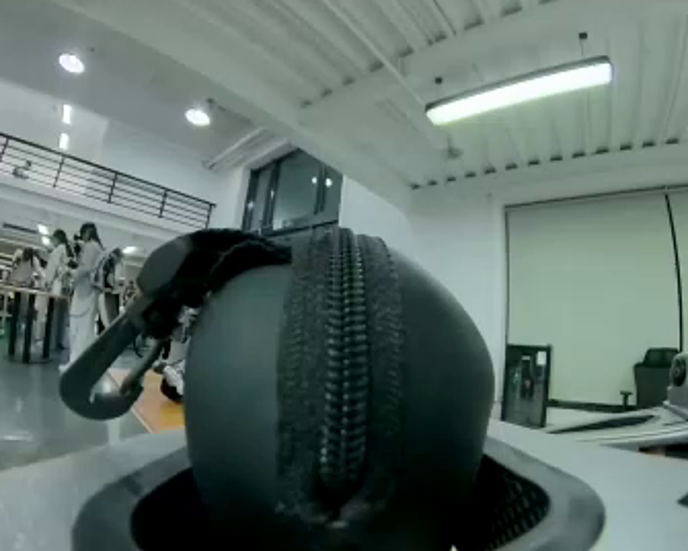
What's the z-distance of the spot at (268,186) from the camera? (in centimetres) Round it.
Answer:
626 centimetres
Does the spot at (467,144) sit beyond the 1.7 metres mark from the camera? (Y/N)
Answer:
Y
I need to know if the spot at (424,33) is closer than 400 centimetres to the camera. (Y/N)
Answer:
Y
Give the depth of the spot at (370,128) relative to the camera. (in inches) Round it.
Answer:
107 inches
